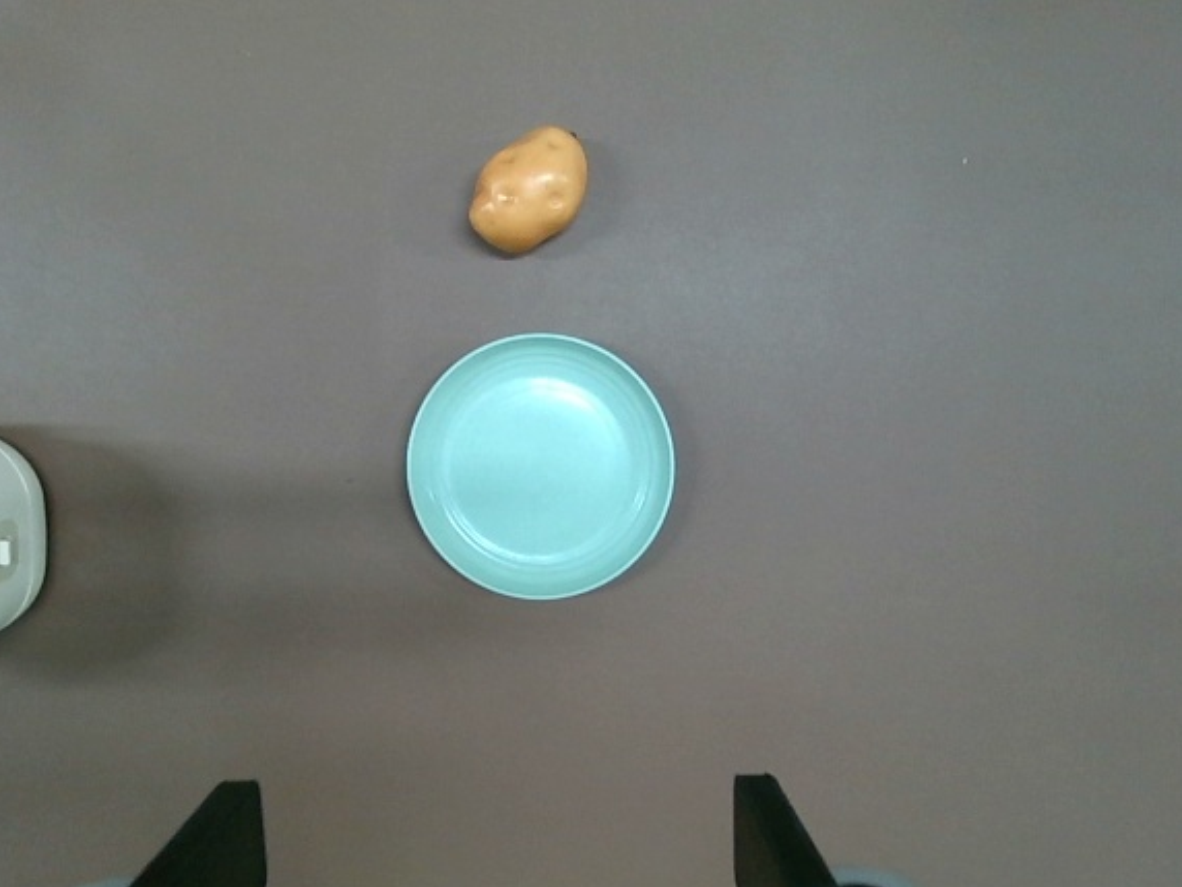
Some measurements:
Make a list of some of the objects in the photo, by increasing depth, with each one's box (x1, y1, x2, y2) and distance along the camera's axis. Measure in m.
- brown potato: [469, 126, 587, 254], 0.529 m
- turquoise plate: [407, 335, 676, 600], 0.600 m

